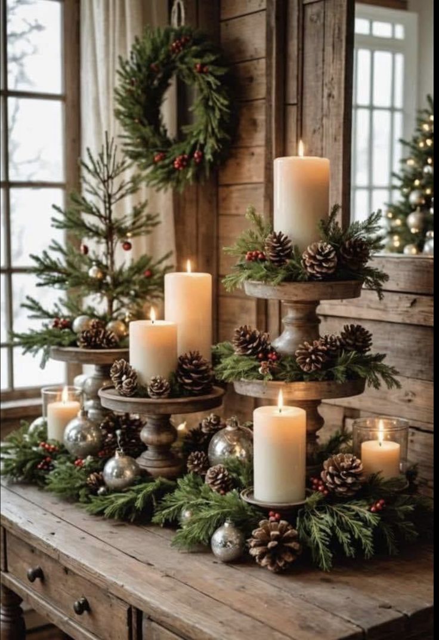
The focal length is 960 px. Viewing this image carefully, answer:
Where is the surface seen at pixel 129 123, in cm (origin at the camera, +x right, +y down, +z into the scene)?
(-25, -55, 268)

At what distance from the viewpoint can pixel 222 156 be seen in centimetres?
273

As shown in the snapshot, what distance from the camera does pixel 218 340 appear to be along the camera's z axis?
2.91m

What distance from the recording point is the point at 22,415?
2.89m

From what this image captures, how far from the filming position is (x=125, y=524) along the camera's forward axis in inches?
79.6

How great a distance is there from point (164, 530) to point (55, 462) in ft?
1.46

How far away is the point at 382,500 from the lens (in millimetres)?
1793

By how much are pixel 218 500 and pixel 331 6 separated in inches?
50.7

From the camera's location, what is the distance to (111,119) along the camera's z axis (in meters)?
2.80

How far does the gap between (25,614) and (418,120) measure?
2.45 m

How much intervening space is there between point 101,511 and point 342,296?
73 centimetres

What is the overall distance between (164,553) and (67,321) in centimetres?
78

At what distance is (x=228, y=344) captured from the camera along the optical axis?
2.02 meters

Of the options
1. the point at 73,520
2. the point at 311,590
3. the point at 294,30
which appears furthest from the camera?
the point at 294,30

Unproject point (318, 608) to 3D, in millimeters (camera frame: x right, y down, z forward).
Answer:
(162, 469, 1565)

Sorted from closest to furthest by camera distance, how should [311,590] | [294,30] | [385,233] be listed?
[311,590]
[294,30]
[385,233]

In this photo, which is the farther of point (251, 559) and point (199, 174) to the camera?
point (199, 174)

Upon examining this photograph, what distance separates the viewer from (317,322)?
1.95 m

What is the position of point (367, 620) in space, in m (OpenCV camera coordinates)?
(0.23, 0.47, 1.52)

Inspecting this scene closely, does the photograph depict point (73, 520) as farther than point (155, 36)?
No

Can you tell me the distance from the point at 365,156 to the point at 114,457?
2806mm

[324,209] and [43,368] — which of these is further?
[43,368]

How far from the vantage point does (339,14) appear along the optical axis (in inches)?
93.1
